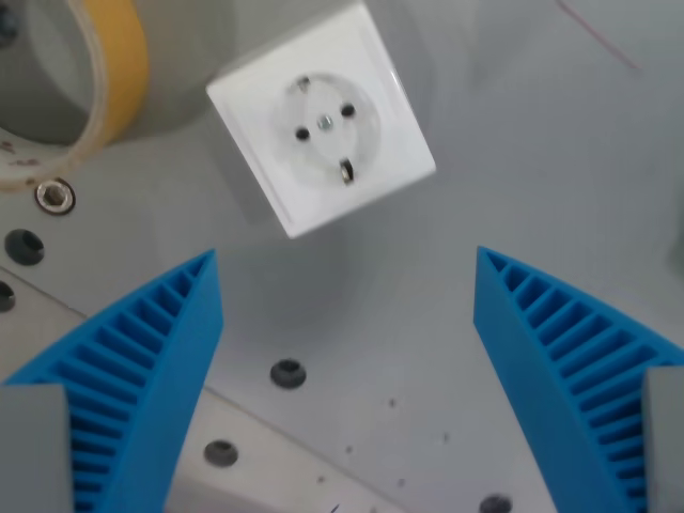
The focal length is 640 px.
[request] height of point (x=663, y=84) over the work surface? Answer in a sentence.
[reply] It's 0.0 centimeters up.
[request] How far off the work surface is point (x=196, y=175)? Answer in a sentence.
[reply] It's 0.0 centimeters up.
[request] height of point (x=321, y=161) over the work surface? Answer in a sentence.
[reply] Its height is 3.5 centimeters.
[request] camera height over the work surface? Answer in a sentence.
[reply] It's 27.3 centimeters up.
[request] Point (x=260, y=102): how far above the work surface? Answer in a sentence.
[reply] It's 4.8 centimeters up.
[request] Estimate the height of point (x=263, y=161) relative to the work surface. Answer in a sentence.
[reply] It's 4.9 centimeters up.
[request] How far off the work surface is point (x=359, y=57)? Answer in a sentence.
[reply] Its height is 4.8 centimeters.
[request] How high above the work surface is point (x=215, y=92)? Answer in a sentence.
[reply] Its height is 4.5 centimeters.
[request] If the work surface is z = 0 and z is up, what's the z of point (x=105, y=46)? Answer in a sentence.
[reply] It's 4.7 centimeters up.
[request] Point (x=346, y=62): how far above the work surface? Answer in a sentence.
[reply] Its height is 4.7 centimeters.
